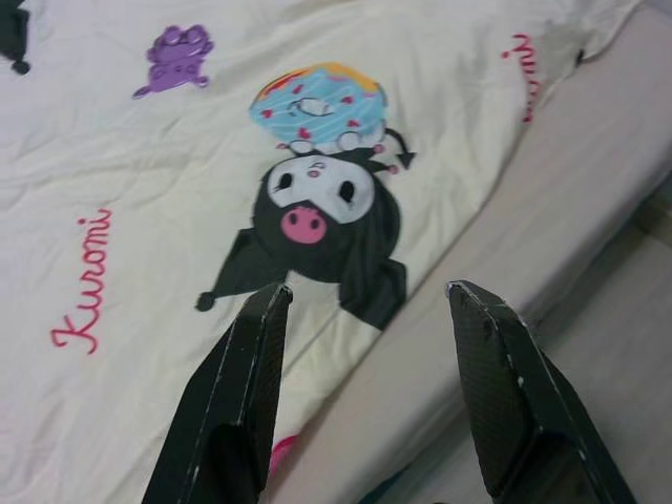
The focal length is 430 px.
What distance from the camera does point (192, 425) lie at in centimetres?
6.7

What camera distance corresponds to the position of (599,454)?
0.063 meters

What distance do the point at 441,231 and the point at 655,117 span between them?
0.290 meters

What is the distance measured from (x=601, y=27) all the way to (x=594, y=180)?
0.202 meters

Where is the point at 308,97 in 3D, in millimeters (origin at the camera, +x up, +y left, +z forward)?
(170, 34, 456)

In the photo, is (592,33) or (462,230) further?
(592,33)

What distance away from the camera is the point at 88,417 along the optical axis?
1.156ft

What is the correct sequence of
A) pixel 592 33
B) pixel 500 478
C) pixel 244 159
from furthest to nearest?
pixel 592 33 > pixel 244 159 > pixel 500 478

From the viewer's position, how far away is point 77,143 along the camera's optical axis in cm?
46.4

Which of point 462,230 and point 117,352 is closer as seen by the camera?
point 117,352

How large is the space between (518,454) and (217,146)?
0.427 meters

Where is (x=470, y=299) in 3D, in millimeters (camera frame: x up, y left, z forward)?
(-10, -31, 101)

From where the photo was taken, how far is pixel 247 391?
0.072 m

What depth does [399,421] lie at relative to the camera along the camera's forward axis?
37.7 cm

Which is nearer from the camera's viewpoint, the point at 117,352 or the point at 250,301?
the point at 250,301

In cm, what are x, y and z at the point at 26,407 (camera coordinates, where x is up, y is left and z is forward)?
(-12.8, 26.5, 36.4)

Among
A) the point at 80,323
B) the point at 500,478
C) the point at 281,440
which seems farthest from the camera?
the point at 80,323

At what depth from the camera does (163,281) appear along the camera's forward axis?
15.23 inches

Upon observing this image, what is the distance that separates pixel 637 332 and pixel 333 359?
2.348 ft

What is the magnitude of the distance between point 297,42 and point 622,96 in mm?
376

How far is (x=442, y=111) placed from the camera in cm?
44.8

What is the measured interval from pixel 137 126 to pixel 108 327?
0.222 metres

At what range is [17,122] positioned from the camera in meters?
0.480
